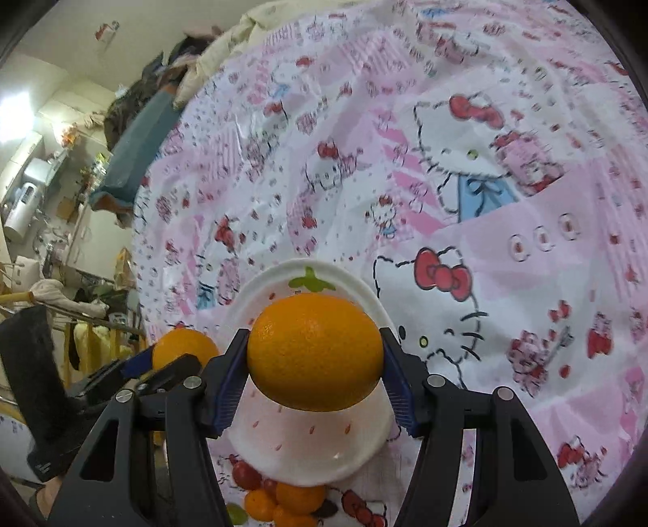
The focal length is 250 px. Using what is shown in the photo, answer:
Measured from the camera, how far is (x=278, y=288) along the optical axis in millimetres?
241

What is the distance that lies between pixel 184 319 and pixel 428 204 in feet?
1.075

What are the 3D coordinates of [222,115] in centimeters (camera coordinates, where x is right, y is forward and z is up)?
(-18.9, 41.8, 31.8)

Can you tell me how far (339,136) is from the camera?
23.8 centimetres

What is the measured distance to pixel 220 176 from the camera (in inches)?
14.87

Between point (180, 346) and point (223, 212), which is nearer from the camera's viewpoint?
point (180, 346)

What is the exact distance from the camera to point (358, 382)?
8.9 cm

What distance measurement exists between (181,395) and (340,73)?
1.185 feet

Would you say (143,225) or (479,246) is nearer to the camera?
(479,246)

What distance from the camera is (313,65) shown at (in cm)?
27.7

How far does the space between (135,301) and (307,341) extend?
2.059m

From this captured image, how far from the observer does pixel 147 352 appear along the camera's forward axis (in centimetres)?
17.9

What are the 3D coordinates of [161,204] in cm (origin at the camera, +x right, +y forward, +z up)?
(-29.3, 40.4, 12.5)

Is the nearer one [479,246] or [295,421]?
[479,246]

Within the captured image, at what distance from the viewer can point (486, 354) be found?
0.125m

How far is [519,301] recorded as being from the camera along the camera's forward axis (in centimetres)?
11.7

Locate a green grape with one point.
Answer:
[236, 513]

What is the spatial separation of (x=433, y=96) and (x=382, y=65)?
9.5 centimetres
